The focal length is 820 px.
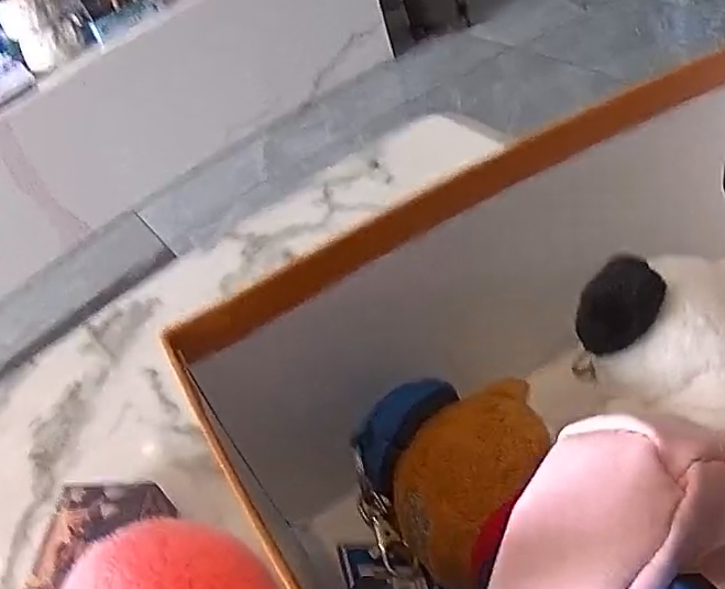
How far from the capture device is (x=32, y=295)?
141.8 centimetres

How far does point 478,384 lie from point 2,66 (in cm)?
145.3

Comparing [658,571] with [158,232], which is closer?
[658,571]

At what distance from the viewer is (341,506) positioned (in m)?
0.324

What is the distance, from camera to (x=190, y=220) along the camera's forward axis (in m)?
1.422

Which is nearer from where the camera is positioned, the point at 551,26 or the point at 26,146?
the point at 26,146

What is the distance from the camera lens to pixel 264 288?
0.266 m

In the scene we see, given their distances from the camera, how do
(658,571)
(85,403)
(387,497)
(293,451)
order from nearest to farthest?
(658,571), (387,497), (293,451), (85,403)

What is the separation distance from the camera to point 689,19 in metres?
1.522

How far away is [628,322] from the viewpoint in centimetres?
24.4

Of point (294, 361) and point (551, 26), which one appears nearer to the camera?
point (294, 361)

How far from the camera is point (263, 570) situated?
0.878ft

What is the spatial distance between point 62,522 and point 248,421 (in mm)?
123

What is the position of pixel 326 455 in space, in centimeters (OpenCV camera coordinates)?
(-1.5, 6.1, 31.2)

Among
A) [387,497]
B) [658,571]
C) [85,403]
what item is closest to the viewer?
[658,571]

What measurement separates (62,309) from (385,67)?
2.620 feet

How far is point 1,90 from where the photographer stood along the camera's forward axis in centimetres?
139.4

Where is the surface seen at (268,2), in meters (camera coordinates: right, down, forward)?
(-0.192, -0.546, 1.478)

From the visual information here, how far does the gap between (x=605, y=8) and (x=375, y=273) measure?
1568 mm

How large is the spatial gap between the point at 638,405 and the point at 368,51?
1.493 meters

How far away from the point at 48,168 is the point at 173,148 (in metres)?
0.242

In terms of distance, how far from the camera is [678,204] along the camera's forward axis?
1.090ft

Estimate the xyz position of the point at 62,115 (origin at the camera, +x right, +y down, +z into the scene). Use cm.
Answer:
(-53.7, -32.1, 136.0)
